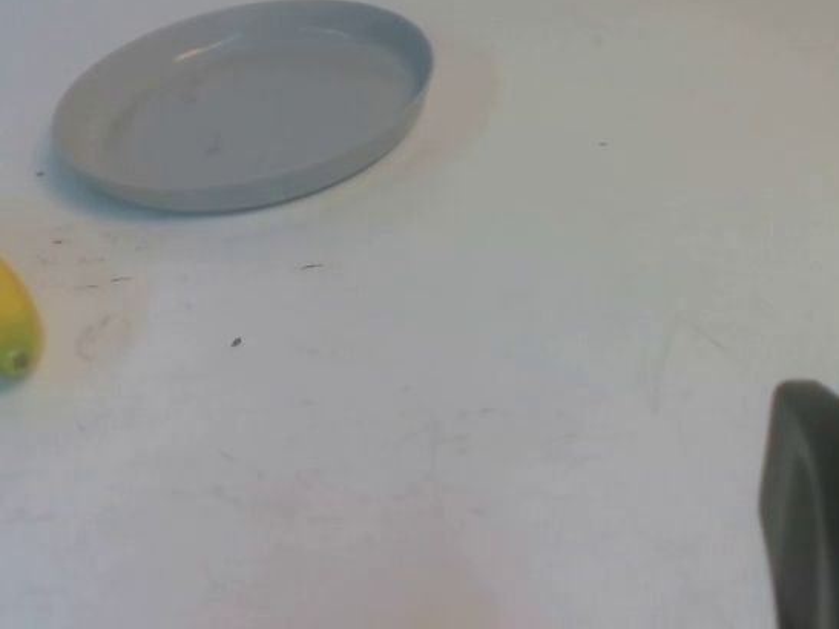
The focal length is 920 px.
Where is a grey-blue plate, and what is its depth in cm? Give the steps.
Position in the image: (247, 106)
Endpoints: (58, 151), (431, 63)
Size in the image = sqrt((431 - 58)**2 + (151 - 63)**2) = 383 px
Actual size ~ 17.8 cm
Distance from the camera = focal length * actual size / size in the image = 920 * 17.8 / 383 = 42.8 cm
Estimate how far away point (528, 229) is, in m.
0.376
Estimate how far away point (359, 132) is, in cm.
43.2
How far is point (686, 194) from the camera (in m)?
0.390
